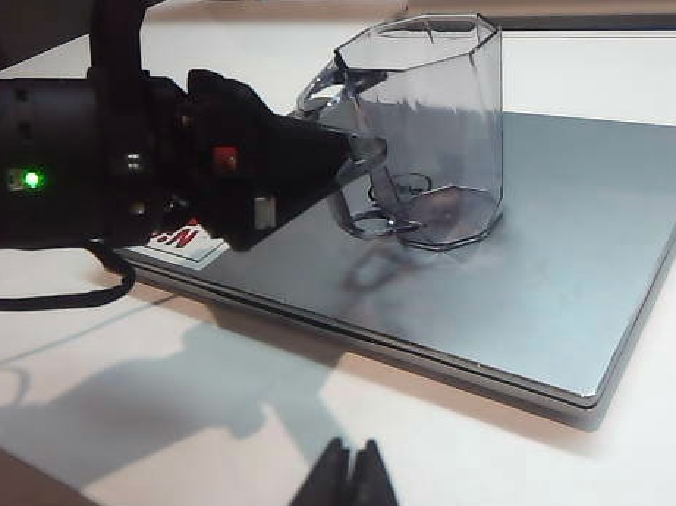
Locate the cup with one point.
[433, 131]
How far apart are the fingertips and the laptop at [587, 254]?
Approximately 24.9 centimetres
